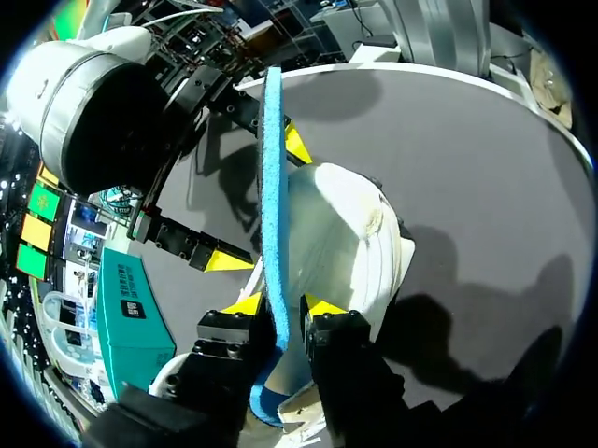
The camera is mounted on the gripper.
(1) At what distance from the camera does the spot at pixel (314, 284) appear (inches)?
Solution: 4.4 inches
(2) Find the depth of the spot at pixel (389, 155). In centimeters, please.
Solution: 18.8 centimeters
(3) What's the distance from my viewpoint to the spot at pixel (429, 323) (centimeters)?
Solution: 12.0 centimeters
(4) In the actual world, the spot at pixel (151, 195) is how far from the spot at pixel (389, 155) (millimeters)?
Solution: 226 millimeters
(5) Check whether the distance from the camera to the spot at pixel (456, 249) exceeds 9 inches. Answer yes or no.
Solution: No
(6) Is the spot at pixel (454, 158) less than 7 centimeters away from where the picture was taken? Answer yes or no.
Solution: No
